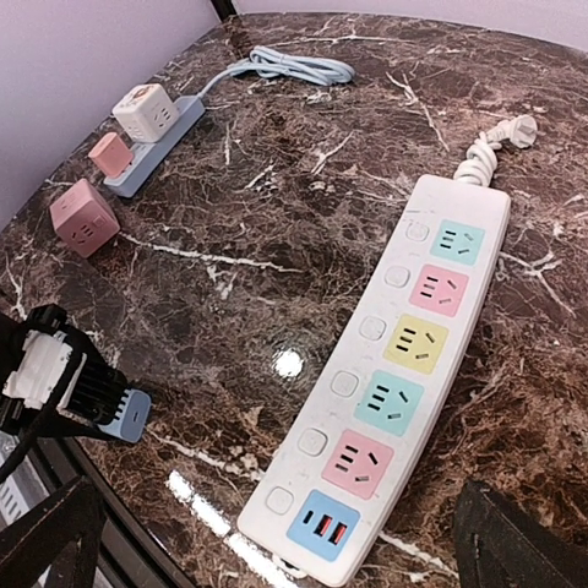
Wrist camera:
- Consider the white power strip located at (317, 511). Is the pink charger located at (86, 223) to its right or its left in the image?
- left
- If the robot picked up the pink charger and set it down at the white power strip, would the object move farther from the camera or closer to the camera?
- closer
- Relative to the photo, should the white power strip be pushed down or up so it arrives at the pink charger?
- up
